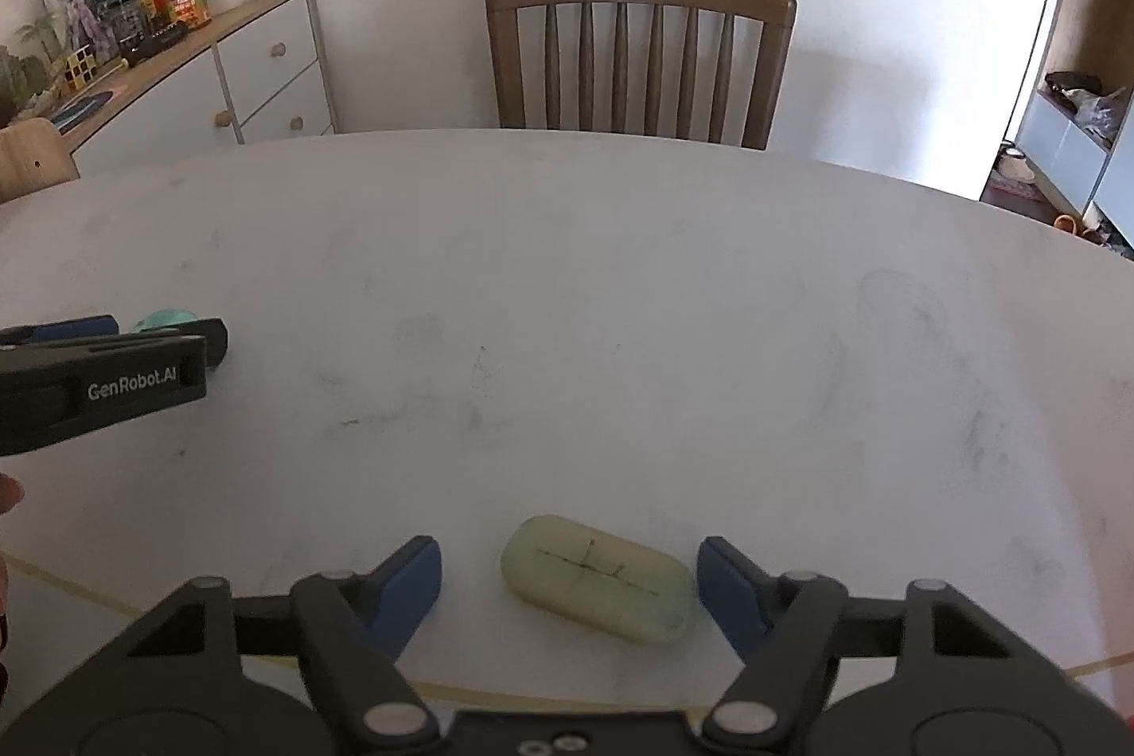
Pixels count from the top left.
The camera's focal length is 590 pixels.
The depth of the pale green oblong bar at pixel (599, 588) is 15 centimeters.
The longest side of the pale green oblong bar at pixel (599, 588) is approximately 5 centimeters.
